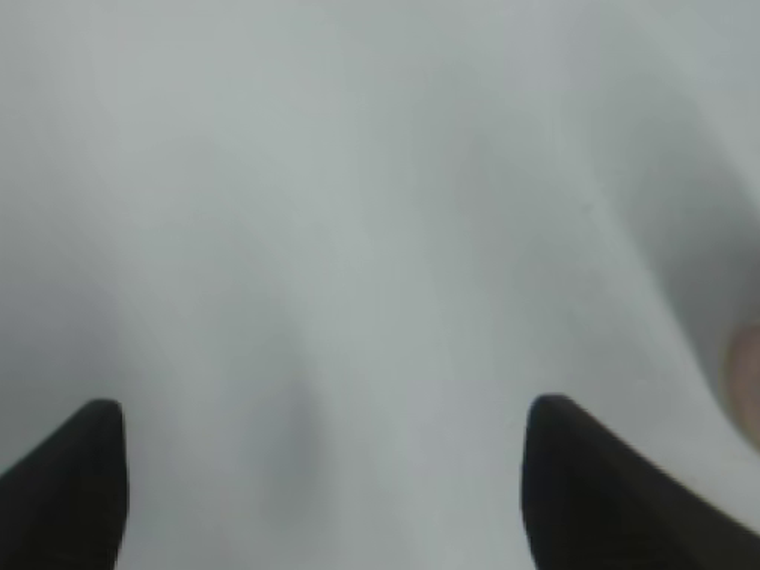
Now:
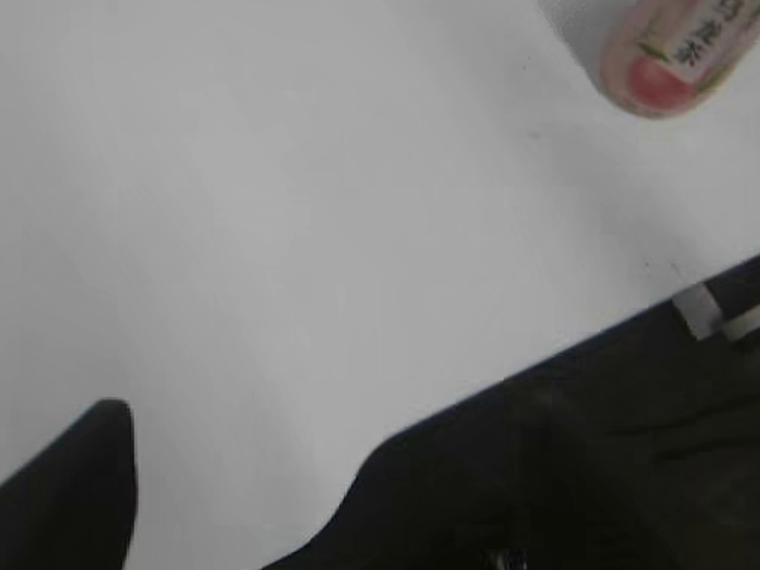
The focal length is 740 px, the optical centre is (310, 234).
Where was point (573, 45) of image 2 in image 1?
[682, 311]
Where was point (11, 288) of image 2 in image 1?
out of view
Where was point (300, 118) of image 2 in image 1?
[223, 396]
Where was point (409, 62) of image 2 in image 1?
[422, 306]
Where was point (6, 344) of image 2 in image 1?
out of view
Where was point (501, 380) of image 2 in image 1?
out of view
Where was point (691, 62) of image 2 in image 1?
out of view
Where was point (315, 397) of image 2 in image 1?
out of view
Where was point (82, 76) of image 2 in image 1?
out of view
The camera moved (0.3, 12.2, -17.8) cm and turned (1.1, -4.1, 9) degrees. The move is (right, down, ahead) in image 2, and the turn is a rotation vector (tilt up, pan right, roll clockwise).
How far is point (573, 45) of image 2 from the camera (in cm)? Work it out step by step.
Match in image 1: (682, 311)
Lens distortion: small
With the camera's turn undone = (682, 311) rotated by (-1.1, 4.1, -9) degrees = (760, 263)
Shift in y = 263 − 45 = 218 px
Pixels from centre = 263 − 234 = 29 px
Depth = (focal length × move down − pixels from centre × move ahead) ÷ shift = (740 × 12.2 − 29 × (-17.8)) ÷ 218 = (9028 − (-516.2)) ÷ 218 = 9544.2 ÷ 218 = 43.8 cm
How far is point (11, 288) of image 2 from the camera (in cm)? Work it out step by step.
Match in image 1: out of view, so can't triangulate
Estimated depth ≈ 35.8 cm
